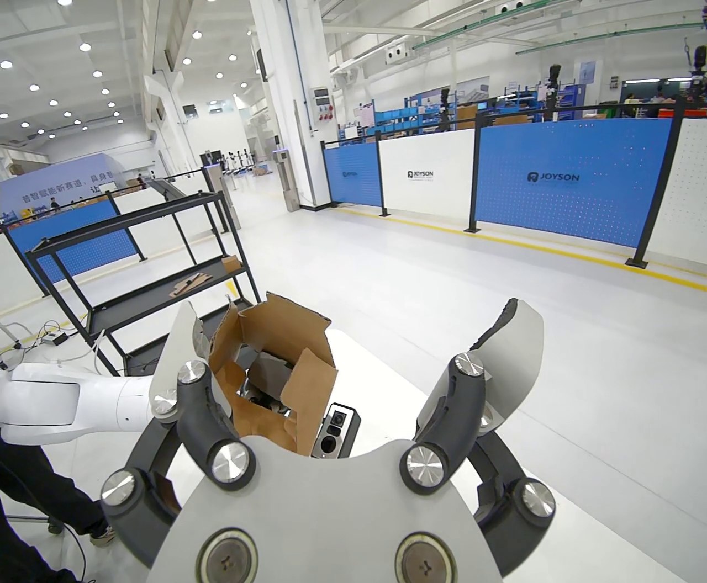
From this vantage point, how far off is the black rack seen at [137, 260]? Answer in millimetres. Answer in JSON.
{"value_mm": 3562}
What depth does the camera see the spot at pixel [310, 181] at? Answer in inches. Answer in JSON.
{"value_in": 168.1}
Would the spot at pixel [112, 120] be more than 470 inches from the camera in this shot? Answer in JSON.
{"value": false}
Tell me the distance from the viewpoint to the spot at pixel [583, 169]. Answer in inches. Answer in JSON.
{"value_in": 73.3}
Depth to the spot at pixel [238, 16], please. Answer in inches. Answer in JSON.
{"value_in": 161.8}
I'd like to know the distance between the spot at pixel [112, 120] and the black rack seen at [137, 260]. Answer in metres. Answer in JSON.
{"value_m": 3.545}
